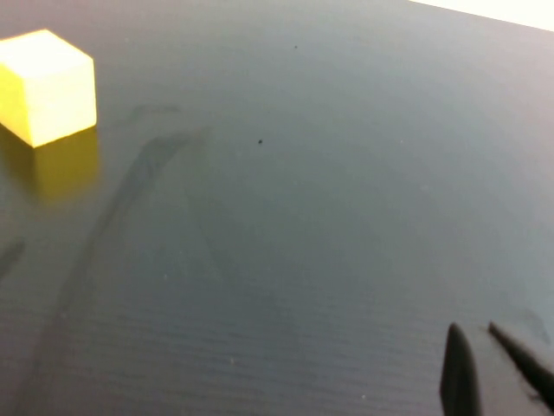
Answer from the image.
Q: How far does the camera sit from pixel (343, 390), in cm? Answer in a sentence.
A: I'd say 15.0 centimetres.
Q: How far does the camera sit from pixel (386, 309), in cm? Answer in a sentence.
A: I'd say 17.5 centimetres.
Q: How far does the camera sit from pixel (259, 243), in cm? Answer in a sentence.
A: I'd say 18.8 centimetres.
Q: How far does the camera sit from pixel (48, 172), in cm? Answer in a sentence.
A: I'd say 19.5 centimetres.
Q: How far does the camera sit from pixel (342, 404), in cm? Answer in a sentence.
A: I'd say 14.7 centimetres.
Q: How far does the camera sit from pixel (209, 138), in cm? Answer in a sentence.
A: I'd say 23.0 centimetres.
